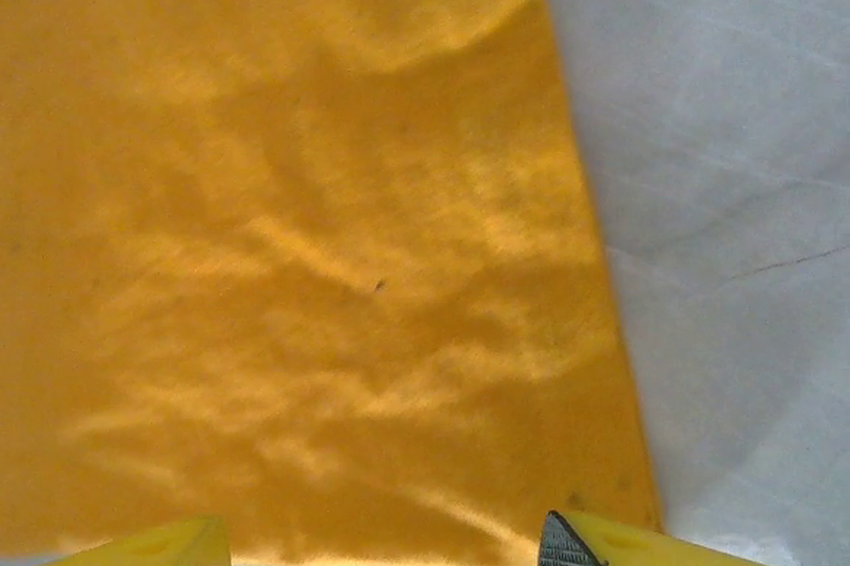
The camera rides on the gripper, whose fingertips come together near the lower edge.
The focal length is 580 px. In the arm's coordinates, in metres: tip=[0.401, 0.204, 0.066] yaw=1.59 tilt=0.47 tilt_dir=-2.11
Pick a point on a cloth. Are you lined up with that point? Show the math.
Cloth: at (259, 258)
Where the gripper would land: (469, 427)
Offset right in the image ~ -0.057 m
Offset up in the image ~ 0.040 m
Image right, in the arm's axes = (cos(yaw), sin(yaw)) = (cos(1.59), sin(1.59)) = (-0.019, 1.000)
Image up, in the arm's axes = (-sin(yaw), cos(yaw)) = (-1.000, -0.019)
Move = offset right * image right + offset up * image up = -0.057 * (-0.019, 1.000) + 0.040 * (-1.000, -0.019) = (-0.039, -0.058) m
Target = tip + move = (0.401, 0.204) + (-0.039, -0.058) = (0.362, 0.146) m
Length of the move = sqrt((-0.039)**2 + (-0.058)**2) = 0.070 m
Lined up (within 0.02 m)? 0.070 >= 0.02, so no
